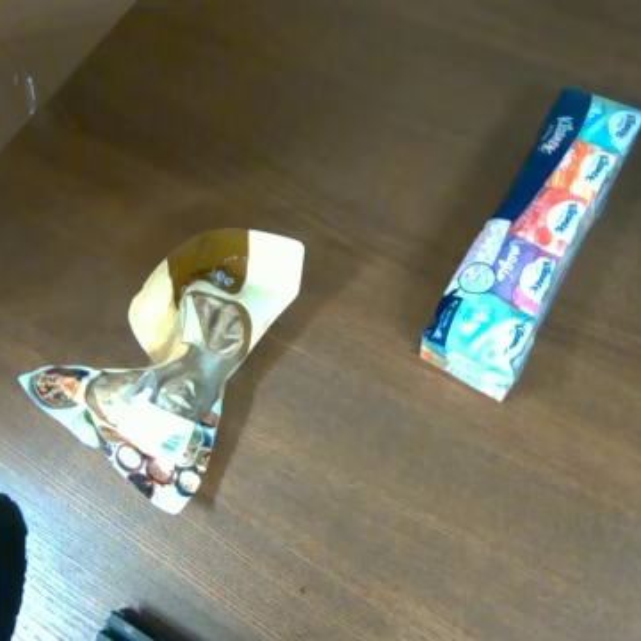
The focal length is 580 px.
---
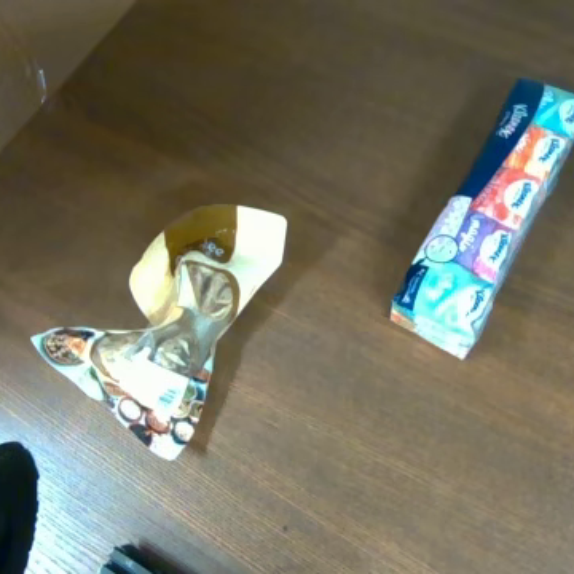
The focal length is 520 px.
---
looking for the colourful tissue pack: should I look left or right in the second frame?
right
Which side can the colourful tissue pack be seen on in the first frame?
right
